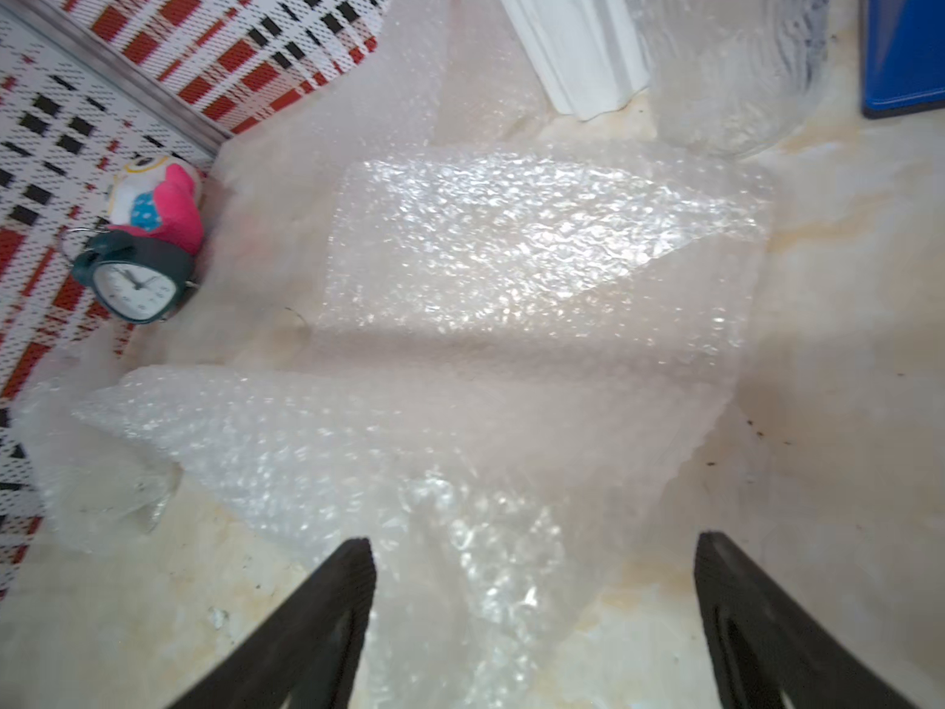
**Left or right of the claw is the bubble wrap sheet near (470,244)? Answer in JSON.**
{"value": "left"}

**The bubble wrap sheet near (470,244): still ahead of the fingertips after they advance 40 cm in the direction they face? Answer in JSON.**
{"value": false}

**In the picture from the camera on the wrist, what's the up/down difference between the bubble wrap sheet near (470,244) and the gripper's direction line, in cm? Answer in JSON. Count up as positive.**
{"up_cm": 2}

